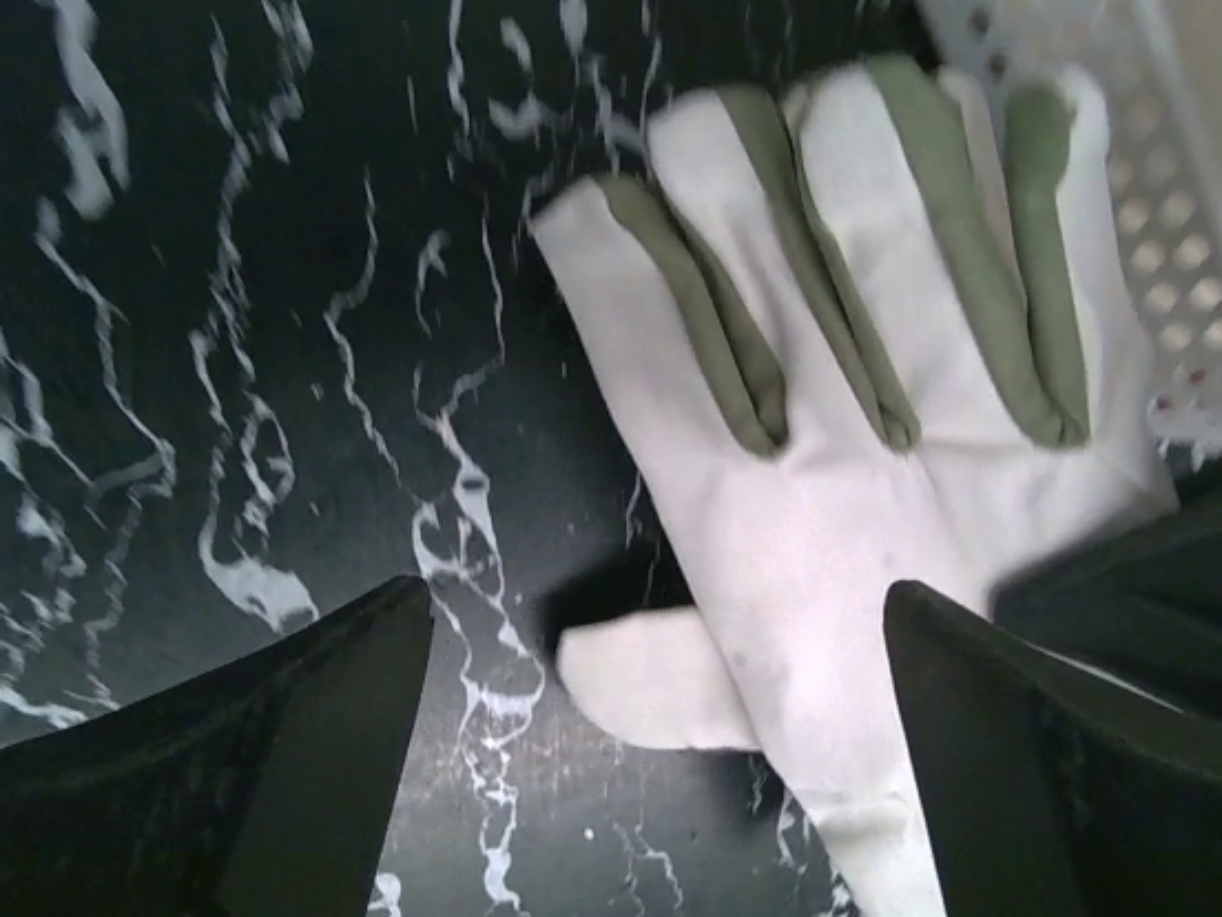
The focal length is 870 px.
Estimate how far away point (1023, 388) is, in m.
0.195
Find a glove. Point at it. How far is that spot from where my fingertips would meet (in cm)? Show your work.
Where the fingertips would meet: pixel (656, 597), depth ≈ 14.9 cm
Glove: pixel (851, 337), depth ≈ 20.6 cm
Forward = object depth - fingertip depth = 20.6 - 14.9 = 5.7 cm
Right of the fingertips ≈ 4.6 cm
Down from the fingertips ≈ -5.4 cm
Distance = √(forward² + right² + down²) = √(5.7² + 4.6² + (-5.4)²) = 9.1 cm
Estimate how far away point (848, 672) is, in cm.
23.9
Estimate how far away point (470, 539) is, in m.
0.258
